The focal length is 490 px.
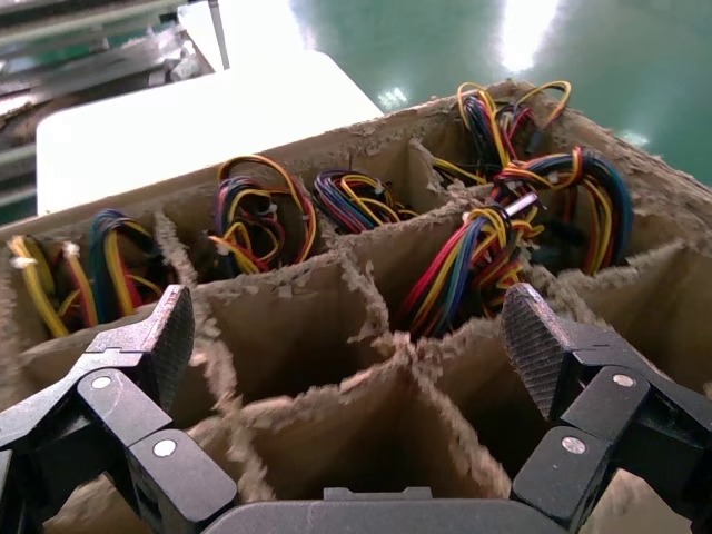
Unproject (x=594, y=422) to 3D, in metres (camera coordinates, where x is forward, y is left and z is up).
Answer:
(0.090, -0.043, -0.028)

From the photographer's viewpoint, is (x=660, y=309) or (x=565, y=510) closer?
(x=565, y=510)

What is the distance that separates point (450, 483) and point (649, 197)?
0.700 ft

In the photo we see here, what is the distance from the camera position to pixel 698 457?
0.308 feet

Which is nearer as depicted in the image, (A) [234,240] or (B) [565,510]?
(B) [565,510]

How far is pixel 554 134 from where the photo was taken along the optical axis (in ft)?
1.176

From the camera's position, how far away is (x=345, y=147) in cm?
34.7

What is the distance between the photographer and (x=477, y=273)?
0.954ft

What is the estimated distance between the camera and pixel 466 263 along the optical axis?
10.80 inches

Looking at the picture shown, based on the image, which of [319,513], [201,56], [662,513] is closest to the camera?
[319,513]

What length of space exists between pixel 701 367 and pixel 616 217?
0.371 feet

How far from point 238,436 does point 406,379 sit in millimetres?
86

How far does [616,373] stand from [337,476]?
0.663 ft

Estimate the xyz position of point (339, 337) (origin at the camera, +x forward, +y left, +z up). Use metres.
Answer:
(0.326, 0.012, -0.047)

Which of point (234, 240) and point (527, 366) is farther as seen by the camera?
point (234, 240)

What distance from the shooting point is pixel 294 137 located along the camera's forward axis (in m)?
0.780

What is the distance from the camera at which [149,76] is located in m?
1.551

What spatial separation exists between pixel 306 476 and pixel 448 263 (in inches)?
5.48

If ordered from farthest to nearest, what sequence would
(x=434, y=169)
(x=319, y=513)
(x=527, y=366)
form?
1. (x=434, y=169)
2. (x=527, y=366)
3. (x=319, y=513)

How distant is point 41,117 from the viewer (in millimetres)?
1374

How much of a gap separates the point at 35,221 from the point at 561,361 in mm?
297

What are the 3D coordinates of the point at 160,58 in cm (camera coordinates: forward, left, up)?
(161.3, 67.1, 71.6)

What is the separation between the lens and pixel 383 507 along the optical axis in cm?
6.5
